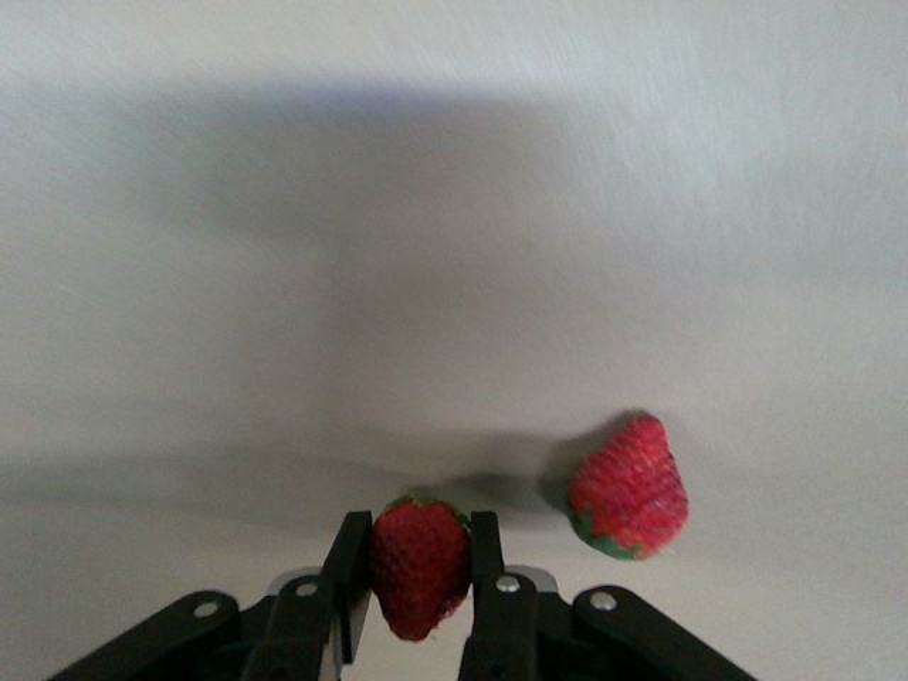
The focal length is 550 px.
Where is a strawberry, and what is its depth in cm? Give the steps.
Position in the image: (626, 497)
Opposite edges: (607, 443), (646, 557)
Apparent size = sqrt((646 - 607)^2 + (557 - 443)^2) = 120 px
Physical size ≈ 3.1 cm
Distance = focal length * physical size / apparent size = 550 * 3.1 / 120 = 14.2 cm
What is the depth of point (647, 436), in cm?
14.9
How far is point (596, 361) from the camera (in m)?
0.152
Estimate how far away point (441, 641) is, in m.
0.189
